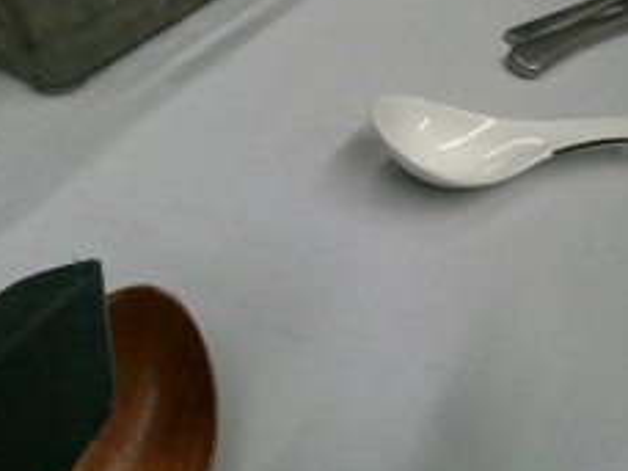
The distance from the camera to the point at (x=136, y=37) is 23.7 centimetres.
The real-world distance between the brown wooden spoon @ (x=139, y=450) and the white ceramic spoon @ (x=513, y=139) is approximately 15.4 centimetres.
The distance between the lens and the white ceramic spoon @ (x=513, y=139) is 20.6 centimetres.
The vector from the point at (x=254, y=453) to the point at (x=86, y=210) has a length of 9.3 centimetres.
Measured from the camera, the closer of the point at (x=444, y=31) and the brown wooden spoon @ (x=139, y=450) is the brown wooden spoon @ (x=139, y=450).
